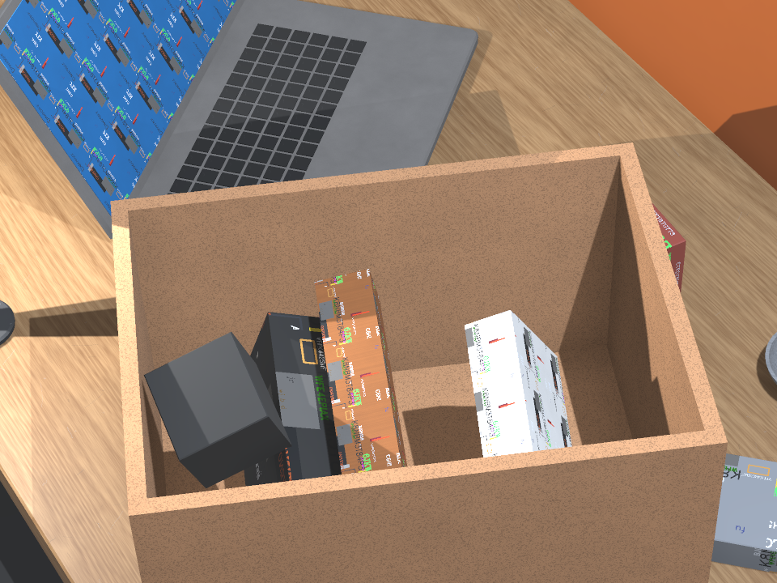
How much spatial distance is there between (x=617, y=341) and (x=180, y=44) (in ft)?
1.772

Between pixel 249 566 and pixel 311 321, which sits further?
pixel 311 321

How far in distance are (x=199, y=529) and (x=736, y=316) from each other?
58.6cm

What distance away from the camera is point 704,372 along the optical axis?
143.6 centimetres

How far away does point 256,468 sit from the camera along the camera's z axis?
1.568 metres

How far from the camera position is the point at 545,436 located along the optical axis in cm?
151.6

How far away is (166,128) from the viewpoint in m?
1.925

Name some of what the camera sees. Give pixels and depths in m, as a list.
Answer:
- laptop (225,91): 1.970 m

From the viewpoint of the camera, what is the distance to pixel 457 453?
5.486 feet

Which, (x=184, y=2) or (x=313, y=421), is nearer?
(x=313, y=421)

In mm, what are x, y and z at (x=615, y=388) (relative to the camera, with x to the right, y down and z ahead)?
(186, 79, 1714)

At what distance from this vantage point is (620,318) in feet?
5.474

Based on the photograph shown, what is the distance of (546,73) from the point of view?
1.994 meters

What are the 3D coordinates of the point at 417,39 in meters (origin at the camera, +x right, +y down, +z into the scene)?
(0.028, -0.244, 2.016)

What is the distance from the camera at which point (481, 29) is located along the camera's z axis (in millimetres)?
2042

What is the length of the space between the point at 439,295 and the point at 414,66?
38.1 centimetres

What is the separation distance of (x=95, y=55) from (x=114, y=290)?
8.33 inches

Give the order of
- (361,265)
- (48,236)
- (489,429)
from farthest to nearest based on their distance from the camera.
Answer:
(48,236) > (361,265) > (489,429)
